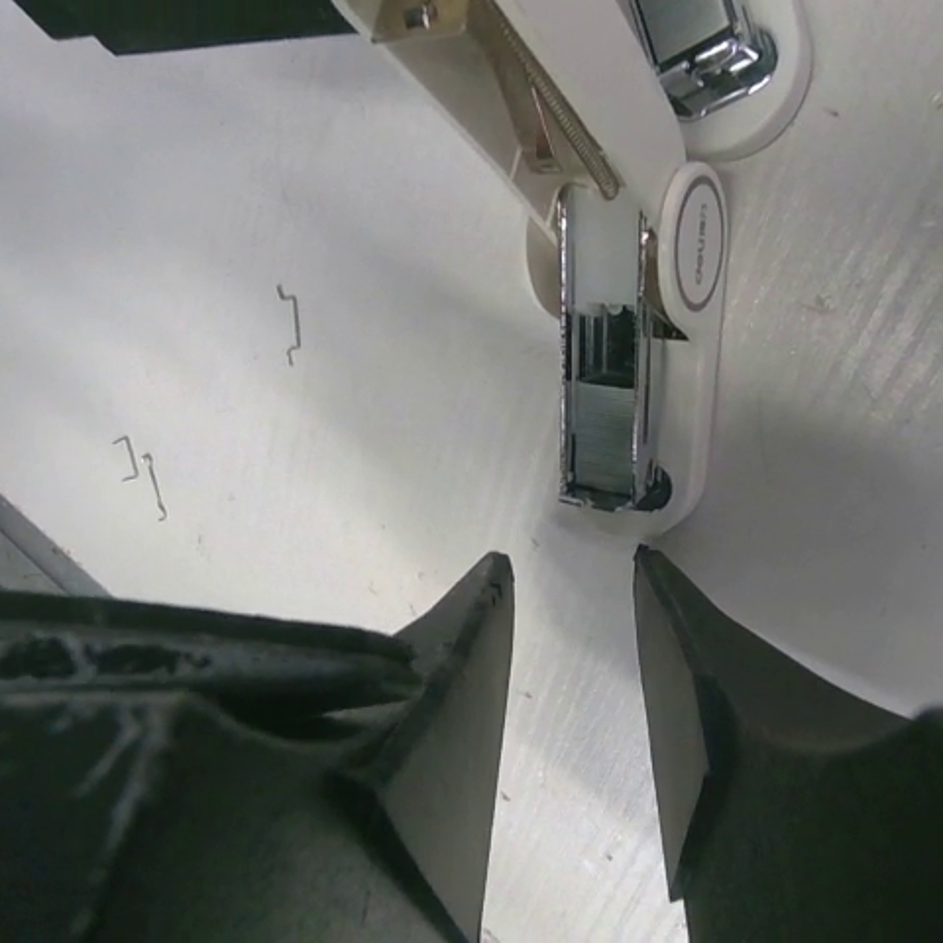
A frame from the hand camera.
I need to know whether the stapler at pixel (x=606, y=107) is less than 0.04 m from the hand's fingertips.
=> no
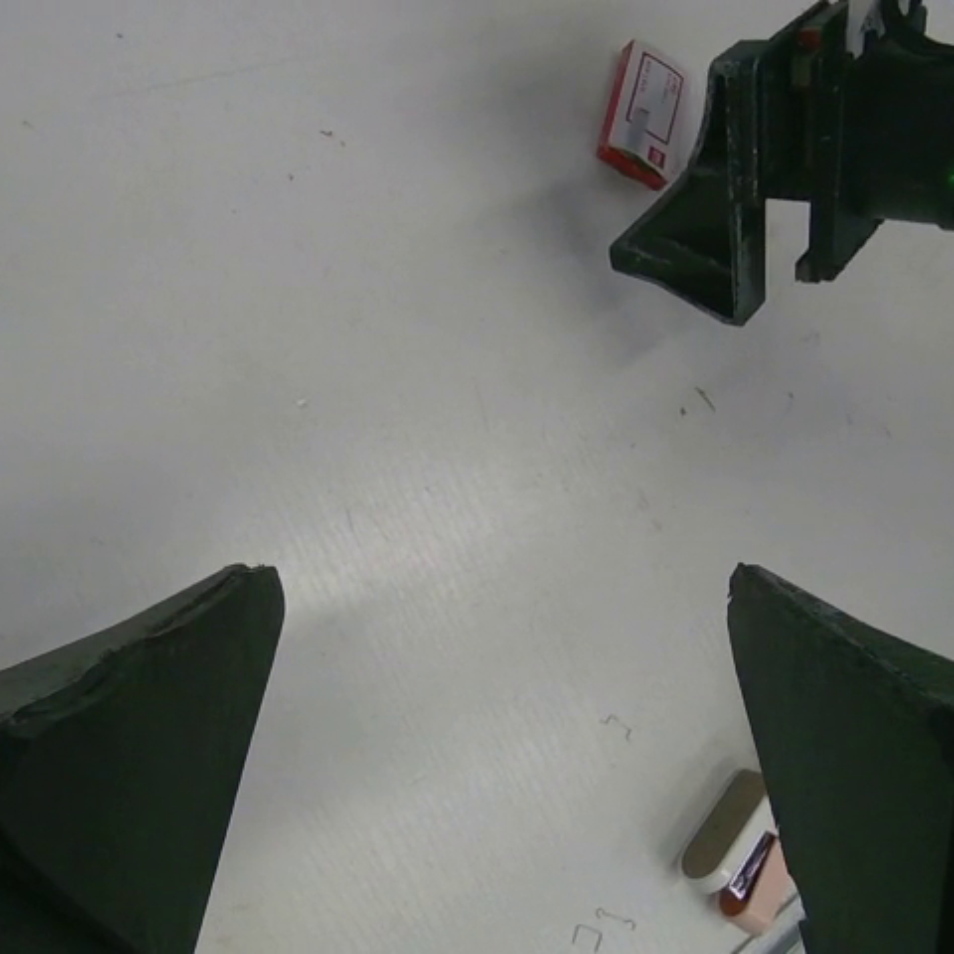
I need to know whether the red-and-white box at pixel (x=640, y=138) is less than 0.78 m from the hand's fingertips.
=> yes
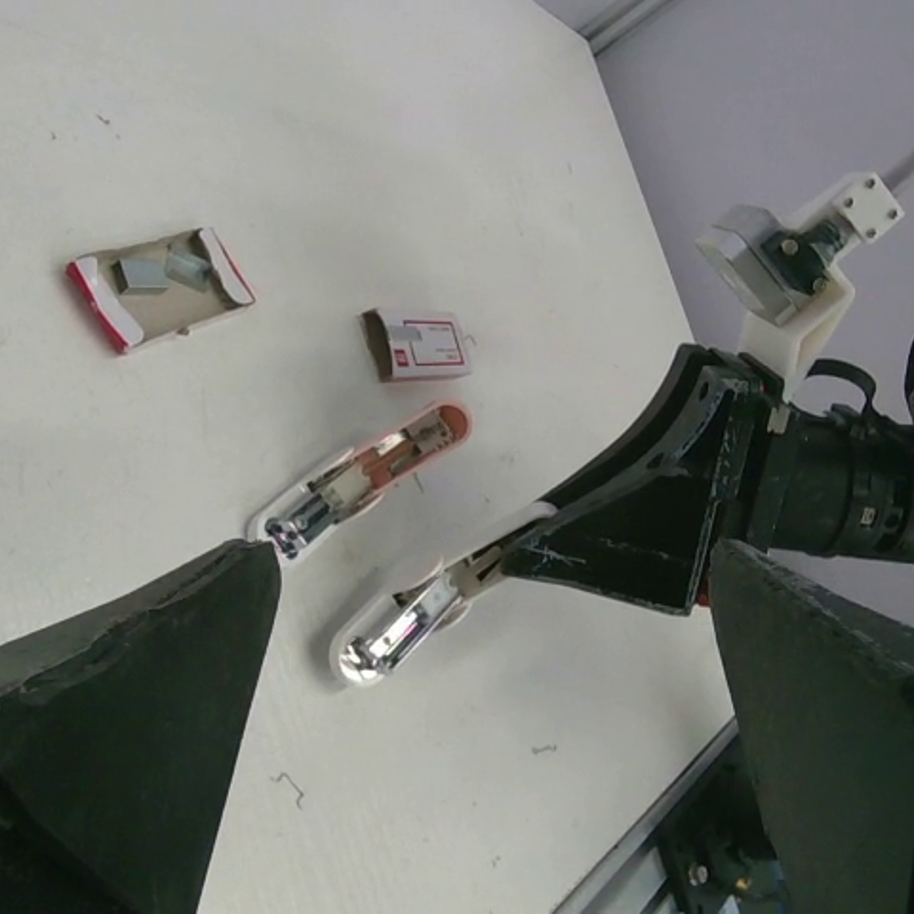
I need to know whether the box at pixel (x=414, y=343) is less than 0.1 m from the hand's fingertips.
=> no
